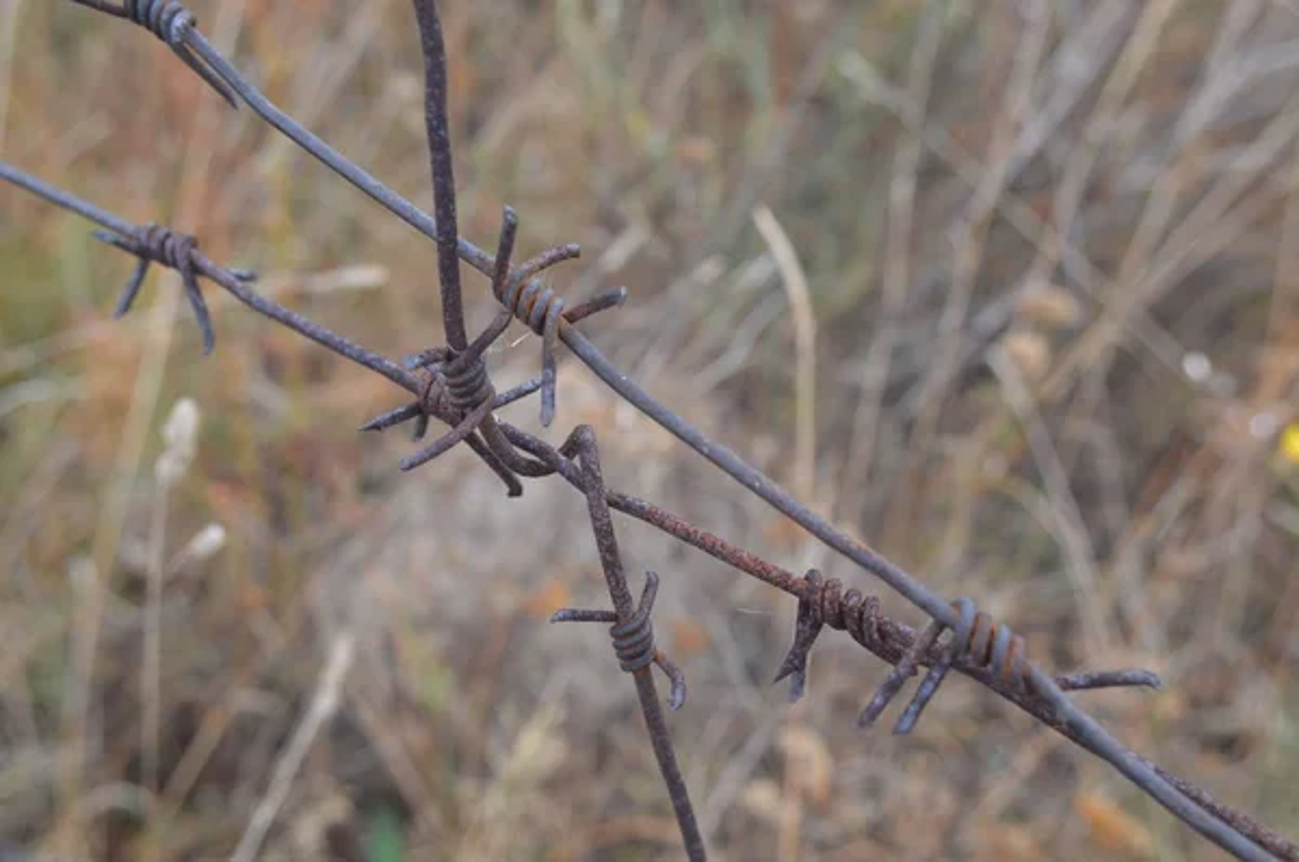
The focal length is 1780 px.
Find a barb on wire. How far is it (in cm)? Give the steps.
Position in the image: (169, 258)
Edge pixels: (98, 230), (215, 332)
Apparent span = √((215 - 98)² + (332 - 230)²) = 155 px
Real span ≈ 2.8 cm
Depth = focal length × real span / apparent span = 1780 × 2.8 / 155 = 32.2 cm
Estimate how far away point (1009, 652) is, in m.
0.242
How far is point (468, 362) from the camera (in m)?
0.256
